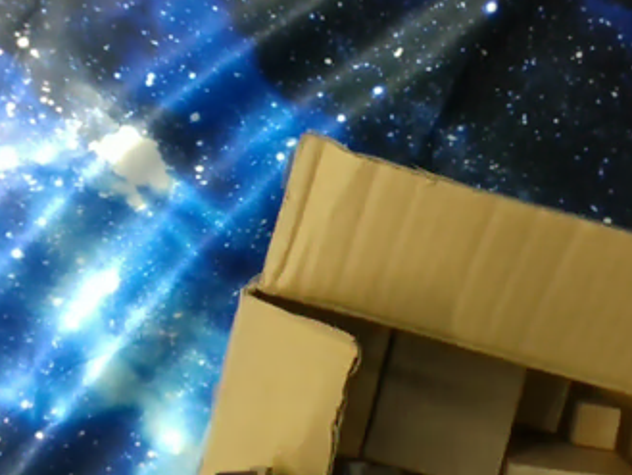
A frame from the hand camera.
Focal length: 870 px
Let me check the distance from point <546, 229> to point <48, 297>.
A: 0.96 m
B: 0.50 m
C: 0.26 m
C
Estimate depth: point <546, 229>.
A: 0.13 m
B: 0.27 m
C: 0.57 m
B
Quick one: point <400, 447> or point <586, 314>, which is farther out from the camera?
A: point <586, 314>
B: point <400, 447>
B
